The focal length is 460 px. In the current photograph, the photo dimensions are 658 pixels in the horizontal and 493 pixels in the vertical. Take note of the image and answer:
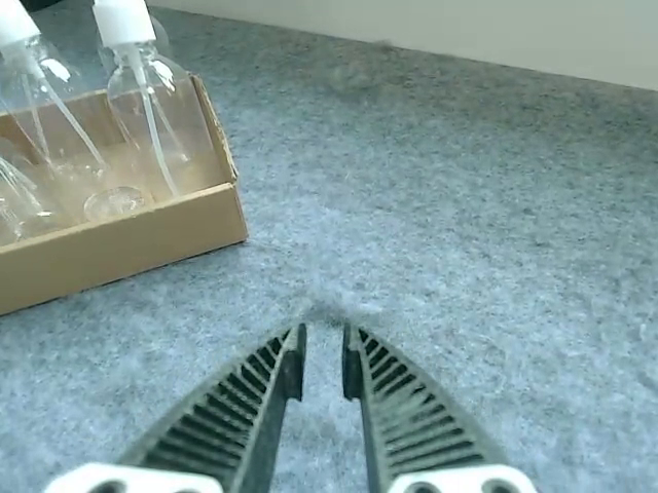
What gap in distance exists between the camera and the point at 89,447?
18.9cm

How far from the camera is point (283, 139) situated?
34.3 cm

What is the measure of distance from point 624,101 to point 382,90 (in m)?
0.18

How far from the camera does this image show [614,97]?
357mm

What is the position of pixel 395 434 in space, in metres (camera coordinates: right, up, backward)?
(0.010, -0.036, -0.088)

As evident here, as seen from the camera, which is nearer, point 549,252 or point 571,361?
point 571,361

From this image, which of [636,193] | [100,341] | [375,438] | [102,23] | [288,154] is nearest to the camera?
[375,438]

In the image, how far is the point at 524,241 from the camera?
0.26m

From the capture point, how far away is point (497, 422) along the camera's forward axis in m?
0.19

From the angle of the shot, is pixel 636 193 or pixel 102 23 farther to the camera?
pixel 636 193

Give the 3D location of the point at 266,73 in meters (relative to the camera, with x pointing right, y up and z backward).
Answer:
(-0.067, 0.158, -0.421)

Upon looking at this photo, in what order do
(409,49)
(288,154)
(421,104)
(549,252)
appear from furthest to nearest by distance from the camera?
(409,49), (421,104), (288,154), (549,252)

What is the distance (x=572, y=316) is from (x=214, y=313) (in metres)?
0.17

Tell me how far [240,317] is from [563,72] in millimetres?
336

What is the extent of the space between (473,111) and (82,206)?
28.2 cm

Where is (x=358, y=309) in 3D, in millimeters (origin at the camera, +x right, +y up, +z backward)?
(9, -31, -230)

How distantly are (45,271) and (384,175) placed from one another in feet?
0.65

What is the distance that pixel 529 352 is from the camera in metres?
0.21

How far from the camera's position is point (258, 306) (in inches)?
9.24

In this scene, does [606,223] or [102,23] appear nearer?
[102,23]

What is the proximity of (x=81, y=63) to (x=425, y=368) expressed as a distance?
456 millimetres

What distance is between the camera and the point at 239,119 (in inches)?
14.41

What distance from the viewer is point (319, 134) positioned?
0.34 m
